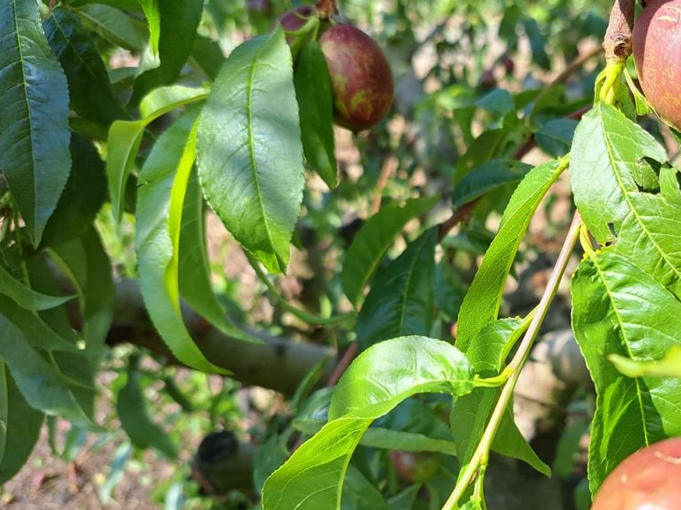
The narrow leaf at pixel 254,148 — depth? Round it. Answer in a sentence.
I'd estimate 0.44 metres.
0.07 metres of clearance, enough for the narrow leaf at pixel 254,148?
Yep
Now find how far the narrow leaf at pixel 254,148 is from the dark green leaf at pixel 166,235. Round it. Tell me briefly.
Somewhere around 0.05 metres.
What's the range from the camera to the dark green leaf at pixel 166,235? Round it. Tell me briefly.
Close to 0.47 metres.
